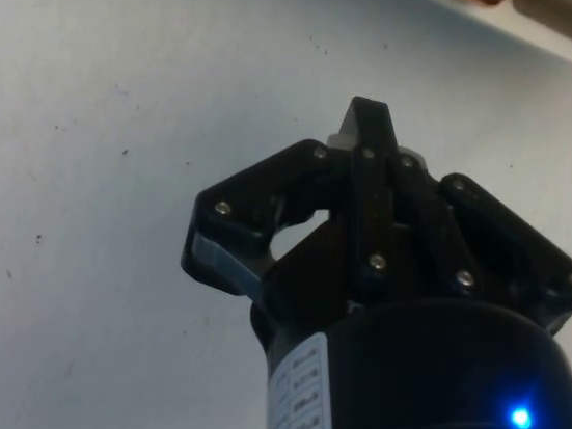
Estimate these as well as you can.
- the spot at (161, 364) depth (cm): 45
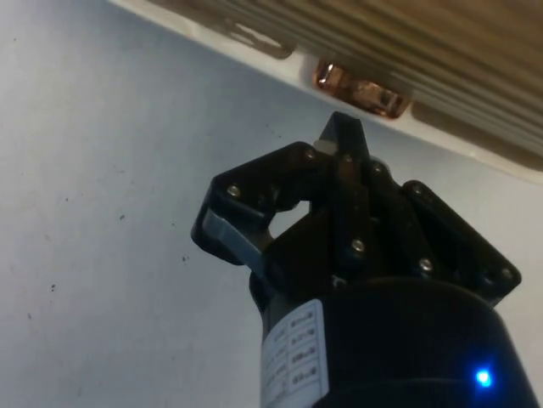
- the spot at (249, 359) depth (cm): 46
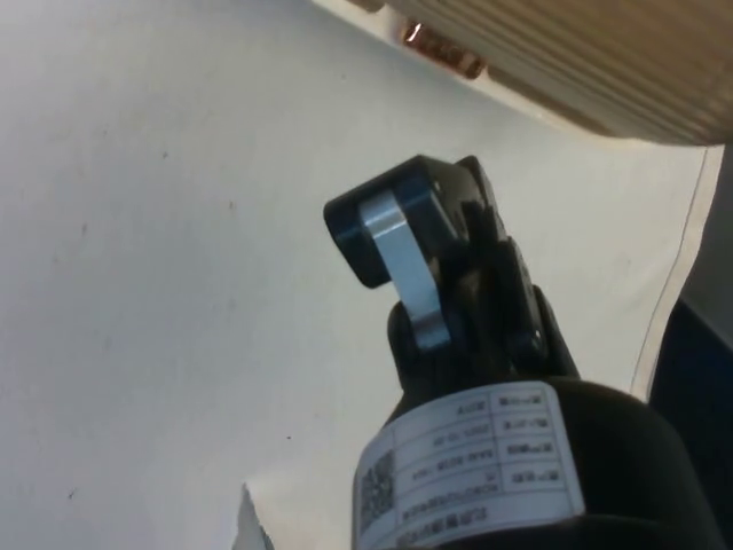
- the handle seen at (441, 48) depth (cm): 33
